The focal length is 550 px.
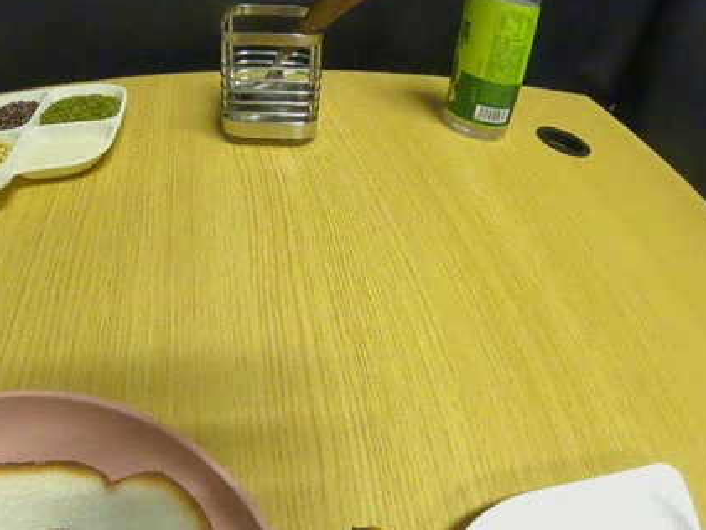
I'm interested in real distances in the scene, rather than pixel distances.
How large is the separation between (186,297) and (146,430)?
0.109 metres

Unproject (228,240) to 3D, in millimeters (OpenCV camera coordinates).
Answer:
(-73, -17, 320)

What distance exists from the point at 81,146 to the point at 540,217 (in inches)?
13.32

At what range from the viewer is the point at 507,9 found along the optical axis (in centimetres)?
36.9

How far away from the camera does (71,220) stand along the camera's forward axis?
31.9 centimetres

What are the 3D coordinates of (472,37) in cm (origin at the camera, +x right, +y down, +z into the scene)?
(10.4, -20.7, 40.0)

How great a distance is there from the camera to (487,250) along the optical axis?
341 millimetres

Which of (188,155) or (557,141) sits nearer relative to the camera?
(188,155)

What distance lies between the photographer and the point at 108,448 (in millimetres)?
185

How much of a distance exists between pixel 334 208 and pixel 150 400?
0.609 ft

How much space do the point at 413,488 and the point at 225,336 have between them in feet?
0.407

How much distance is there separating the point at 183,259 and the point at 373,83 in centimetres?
32.7

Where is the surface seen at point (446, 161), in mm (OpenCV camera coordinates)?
(75, -91, 418)

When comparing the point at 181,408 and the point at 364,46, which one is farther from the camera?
the point at 364,46

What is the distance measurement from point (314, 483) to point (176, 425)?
0.068 m

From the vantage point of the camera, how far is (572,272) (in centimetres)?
33.7

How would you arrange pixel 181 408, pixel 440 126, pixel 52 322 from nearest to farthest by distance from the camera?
pixel 181 408 → pixel 52 322 → pixel 440 126

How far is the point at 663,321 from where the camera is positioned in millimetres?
316

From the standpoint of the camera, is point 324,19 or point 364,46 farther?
point 364,46

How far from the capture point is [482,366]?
273 mm

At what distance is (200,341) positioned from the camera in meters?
0.261

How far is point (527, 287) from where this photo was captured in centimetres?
32.0

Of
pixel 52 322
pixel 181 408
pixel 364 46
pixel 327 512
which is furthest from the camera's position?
pixel 364 46
